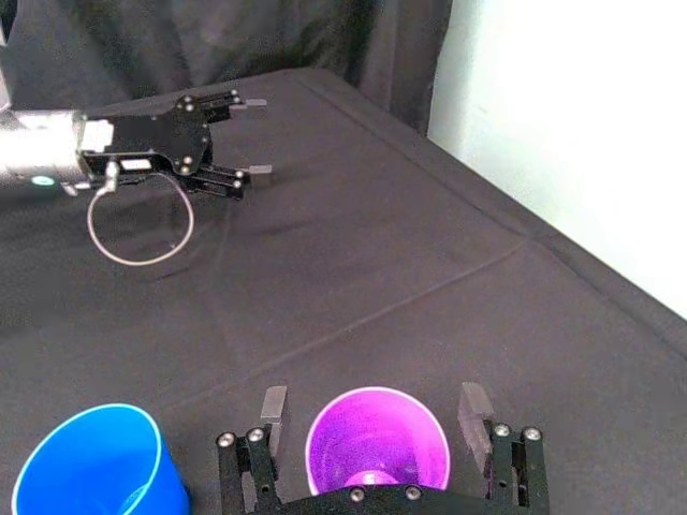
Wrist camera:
In this image, the depth of the spot at (261, 68) is roughly 76 cm.
In the real scene, the spot at (214, 205) and the spot at (439, 118) are separated by 68 cm, point to point.
From where the picture was taken, the spot at (326, 248) is about 43 cm away.
The z-distance from the camera to the spot at (399, 343) is 34 cm.
The spot at (623, 248) sits 67 cm from the camera.
The distance from the camera to the spot at (439, 118) exceeds that to the spot at (214, 205) by 50 cm.
The spot at (231, 282) is at a depth of 40 cm.
